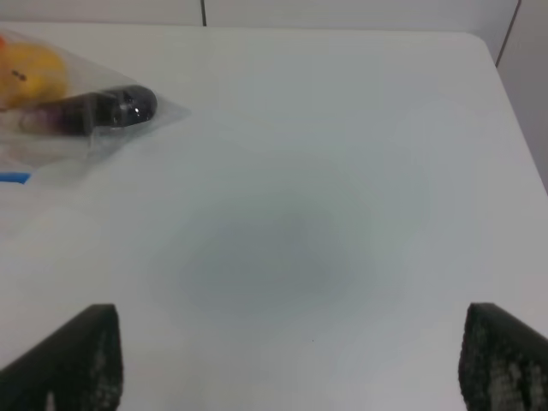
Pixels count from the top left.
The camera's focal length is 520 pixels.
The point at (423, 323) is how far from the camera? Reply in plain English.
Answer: The z-distance from the camera to the point at (423, 323) is 41.6 cm.
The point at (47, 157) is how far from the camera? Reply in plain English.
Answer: The z-distance from the camera to the point at (47, 157) is 53.0 cm.
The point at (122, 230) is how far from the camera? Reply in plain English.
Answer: The z-distance from the camera to the point at (122, 230) is 47.2 cm.
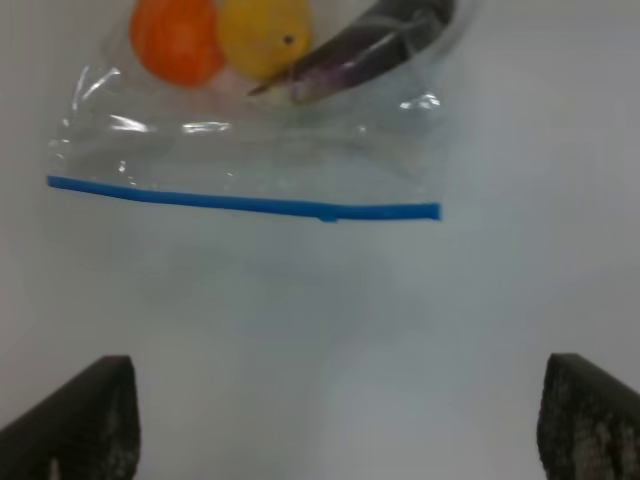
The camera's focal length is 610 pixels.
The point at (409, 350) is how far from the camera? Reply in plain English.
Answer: The z-distance from the camera to the point at (409, 350) is 41.3 cm.
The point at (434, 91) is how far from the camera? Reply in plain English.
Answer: The z-distance from the camera to the point at (434, 91) is 45.3 cm.
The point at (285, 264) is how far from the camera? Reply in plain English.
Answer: The z-distance from the camera to the point at (285, 264) is 46.2 cm.
